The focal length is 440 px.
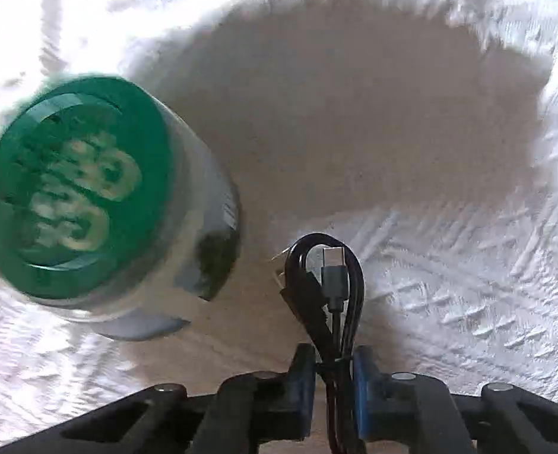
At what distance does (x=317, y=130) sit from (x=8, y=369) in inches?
7.37

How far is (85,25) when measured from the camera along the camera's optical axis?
0.662 ft

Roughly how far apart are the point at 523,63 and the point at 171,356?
0.21 m

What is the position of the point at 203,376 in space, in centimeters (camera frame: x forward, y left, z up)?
(18.2, 3.3, -6.3)

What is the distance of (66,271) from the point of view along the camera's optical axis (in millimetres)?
115

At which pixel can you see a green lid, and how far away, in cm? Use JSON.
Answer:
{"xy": [89, 199], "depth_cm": 11.7}

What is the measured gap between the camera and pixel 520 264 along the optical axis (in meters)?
0.19

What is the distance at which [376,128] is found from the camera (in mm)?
197

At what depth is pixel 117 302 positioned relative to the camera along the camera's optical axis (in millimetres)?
128

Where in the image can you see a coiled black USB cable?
(329, 289)

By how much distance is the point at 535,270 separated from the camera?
18.6 cm

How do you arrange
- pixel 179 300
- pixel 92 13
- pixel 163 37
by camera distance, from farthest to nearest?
pixel 92 13, pixel 163 37, pixel 179 300

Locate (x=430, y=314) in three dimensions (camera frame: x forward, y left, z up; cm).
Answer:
(18.6, -6.6, -3.8)

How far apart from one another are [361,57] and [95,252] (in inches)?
5.33

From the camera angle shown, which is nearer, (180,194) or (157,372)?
(180,194)

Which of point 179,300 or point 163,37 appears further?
point 163,37

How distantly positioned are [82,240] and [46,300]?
0.79 inches

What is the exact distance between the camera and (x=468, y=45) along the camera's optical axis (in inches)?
7.18

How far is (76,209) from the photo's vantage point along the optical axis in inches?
4.60
